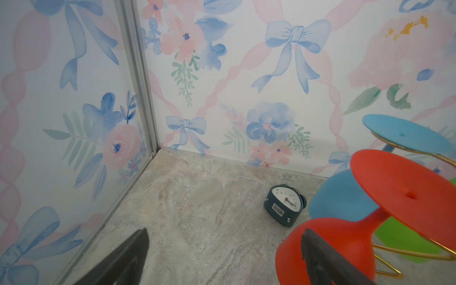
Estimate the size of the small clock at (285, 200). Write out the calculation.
True size ≈ 9.4 cm
Opposite edges: (274, 217), (294, 188)
Size in pixels = √((294 - 274)² + (217 - 188)²) = 35 px
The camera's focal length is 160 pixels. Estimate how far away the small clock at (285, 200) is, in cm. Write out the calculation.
Depth = focal length × true size / size in pixels = 160 × 9.4 / 35 = 43.0 cm
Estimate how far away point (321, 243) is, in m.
0.078
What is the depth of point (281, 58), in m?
0.408
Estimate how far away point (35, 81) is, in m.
0.242
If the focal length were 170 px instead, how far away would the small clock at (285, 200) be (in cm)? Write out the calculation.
Depth = focal length × true size / size in pixels = 170 × 9.4 / 35 = 45.7 cm
